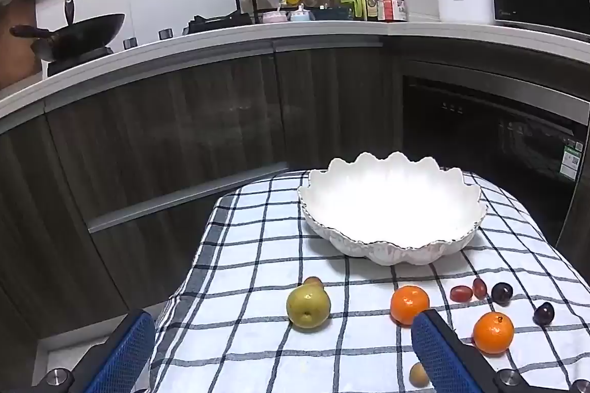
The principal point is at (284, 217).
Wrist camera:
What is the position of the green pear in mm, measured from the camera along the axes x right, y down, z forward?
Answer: 28, 81, 314
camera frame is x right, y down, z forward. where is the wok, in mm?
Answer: -583, -514, 620
